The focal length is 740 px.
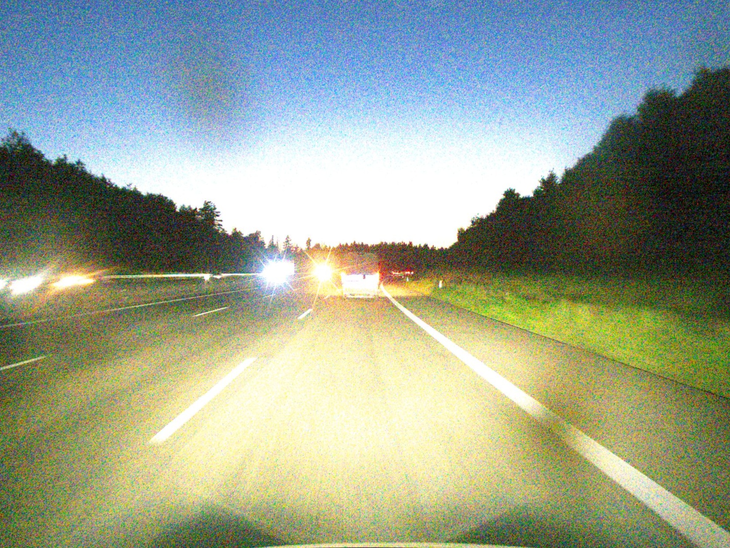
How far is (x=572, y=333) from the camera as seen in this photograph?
1799cm

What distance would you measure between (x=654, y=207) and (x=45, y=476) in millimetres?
31392

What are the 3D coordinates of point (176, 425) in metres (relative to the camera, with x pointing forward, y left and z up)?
(7.45, 1.91, -1.46)

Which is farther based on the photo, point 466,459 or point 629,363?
point 629,363

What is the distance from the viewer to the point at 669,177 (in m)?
34.4

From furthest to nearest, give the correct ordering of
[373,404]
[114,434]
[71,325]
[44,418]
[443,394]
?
1. [71,325]
2. [443,394]
3. [373,404]
4. [44,418]
5. [114,434]

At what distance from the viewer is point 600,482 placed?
5520mm

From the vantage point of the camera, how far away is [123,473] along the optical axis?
5547 millimetres

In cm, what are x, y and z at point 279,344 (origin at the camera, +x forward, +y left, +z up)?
(1581, 183, -143)

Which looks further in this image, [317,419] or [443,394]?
[443,394]

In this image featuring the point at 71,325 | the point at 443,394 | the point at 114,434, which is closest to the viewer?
the point at 114,434

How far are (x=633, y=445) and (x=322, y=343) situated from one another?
386 inches

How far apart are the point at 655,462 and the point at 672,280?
16.9m

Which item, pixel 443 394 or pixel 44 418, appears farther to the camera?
pixel 443 394

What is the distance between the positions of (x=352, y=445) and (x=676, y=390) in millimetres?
5662

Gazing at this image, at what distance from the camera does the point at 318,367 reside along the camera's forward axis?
12.0 m

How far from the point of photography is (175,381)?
33.7 feet

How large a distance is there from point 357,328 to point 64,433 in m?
13.9

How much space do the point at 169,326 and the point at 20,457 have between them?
14.3 meters

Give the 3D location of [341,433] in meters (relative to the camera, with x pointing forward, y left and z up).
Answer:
(7.09, 0.23, -1.46)

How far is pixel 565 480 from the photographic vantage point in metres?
5.61

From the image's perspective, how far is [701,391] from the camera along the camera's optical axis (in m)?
10.1

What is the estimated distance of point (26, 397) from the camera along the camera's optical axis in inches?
351
